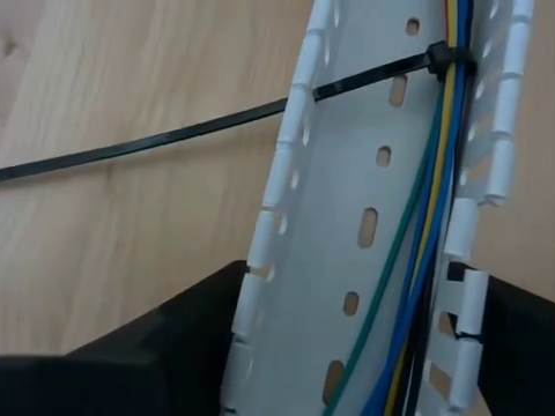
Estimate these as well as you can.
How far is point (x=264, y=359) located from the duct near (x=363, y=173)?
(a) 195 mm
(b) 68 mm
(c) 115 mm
b
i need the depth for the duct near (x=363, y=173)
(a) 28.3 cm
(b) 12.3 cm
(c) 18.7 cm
b
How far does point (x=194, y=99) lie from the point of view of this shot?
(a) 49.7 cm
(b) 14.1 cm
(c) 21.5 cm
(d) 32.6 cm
b
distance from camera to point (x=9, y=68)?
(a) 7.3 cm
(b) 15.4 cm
b
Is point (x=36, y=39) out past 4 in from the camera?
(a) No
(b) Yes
b
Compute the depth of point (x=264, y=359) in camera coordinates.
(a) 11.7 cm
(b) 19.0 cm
a
